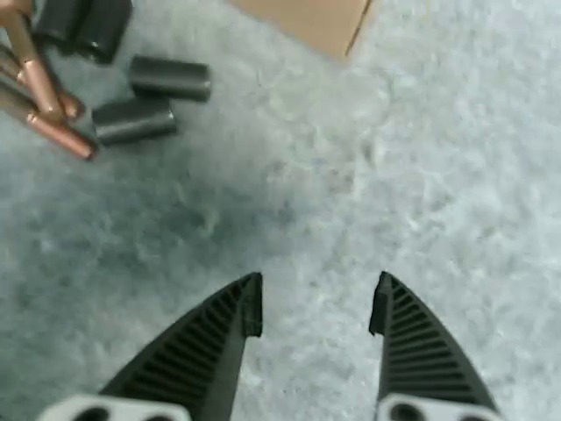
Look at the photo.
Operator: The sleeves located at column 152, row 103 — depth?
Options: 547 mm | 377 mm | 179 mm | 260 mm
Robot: 179 mm
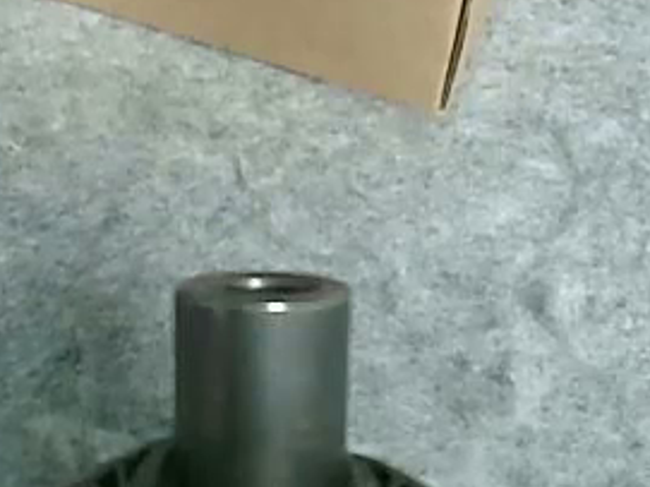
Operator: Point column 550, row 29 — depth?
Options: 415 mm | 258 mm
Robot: 258 mm
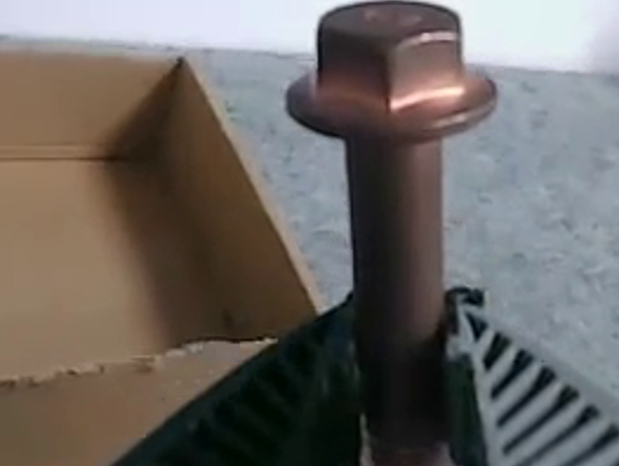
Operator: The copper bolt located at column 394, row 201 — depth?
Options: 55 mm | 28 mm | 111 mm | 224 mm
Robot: 111 mm
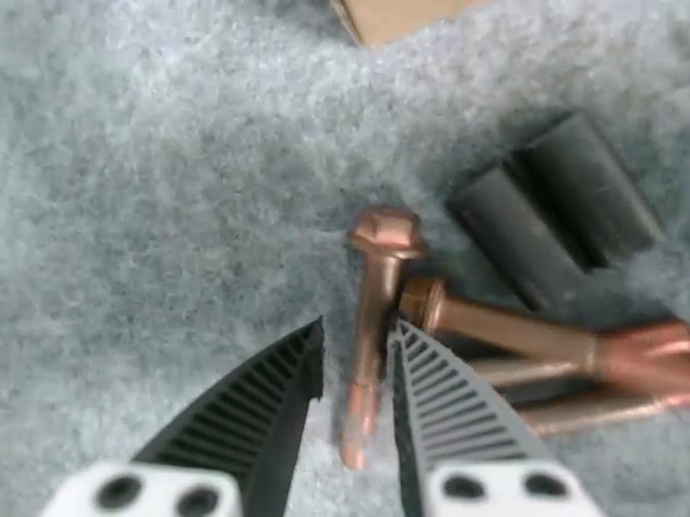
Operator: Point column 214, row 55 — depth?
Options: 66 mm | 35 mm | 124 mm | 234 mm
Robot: 124 mm
